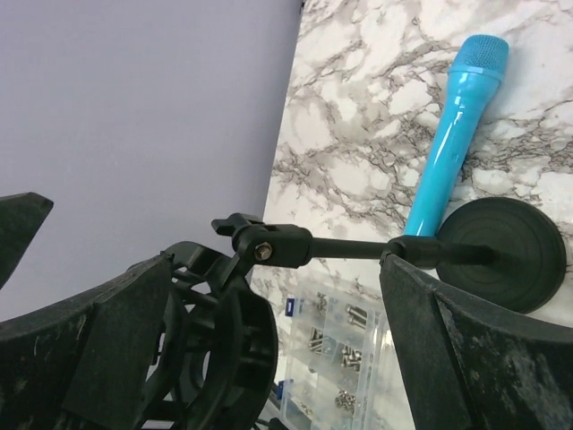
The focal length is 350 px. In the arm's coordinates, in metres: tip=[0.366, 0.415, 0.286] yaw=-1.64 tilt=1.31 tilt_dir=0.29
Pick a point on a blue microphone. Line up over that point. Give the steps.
Blue microphone: at (476, 72)
Spot straight below the gripper: (518, 282)
Offset right in the picture ≈ 0.010 m, after correcting for the viewing angle (in raw pixels, the point is left of the landing spot)
Offset up in the picture ≈ 0.183 m
Picture right, in the arm's axes = (cos(yaw), sin(yaw)) = (cos(-1.64), sin(-1.64)) = (-0.069, -0.998)
Picture up, in the arm's axes = (-sin(yaw), cos(yaw)) = (0.998, -0.069)
Move = offset right · picture right + offset up · picture up = 0.010 · (-0.069, -0.998) + 0.183 · (0.998, -0.069) = (0.182, -0.023) m
Goal = tip + move = (0.366, 0.415) + (0.182, -0.023) = (0.548, 0.392) m
Distance to move = √(0.182² + (-0.023)²) = 0.183 m
Lined up to begin with (within 0.02 m)? 0.183 ≥ 0.02, so no
